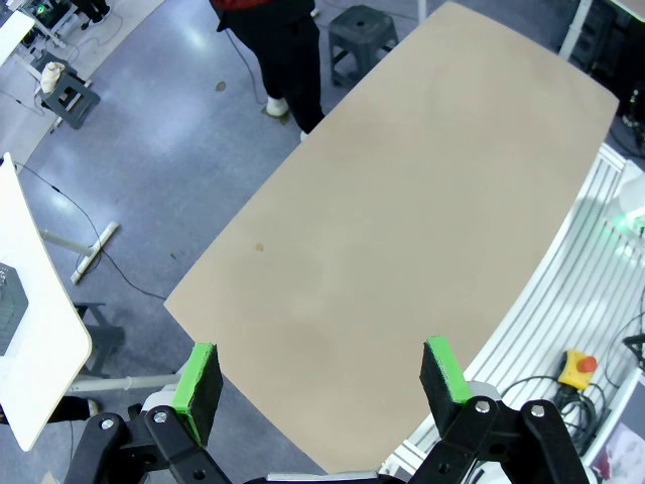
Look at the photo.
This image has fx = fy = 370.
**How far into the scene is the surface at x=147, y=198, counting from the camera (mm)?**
Roughly 2010 mm

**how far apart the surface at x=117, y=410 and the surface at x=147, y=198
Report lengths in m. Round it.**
Roughly 1.27 m

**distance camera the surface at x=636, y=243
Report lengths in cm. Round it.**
Roughly 74 cm

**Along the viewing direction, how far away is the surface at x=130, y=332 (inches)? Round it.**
Roughly 71 in

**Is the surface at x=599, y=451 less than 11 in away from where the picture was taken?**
No

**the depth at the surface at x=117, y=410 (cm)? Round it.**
Roughly 171 cm

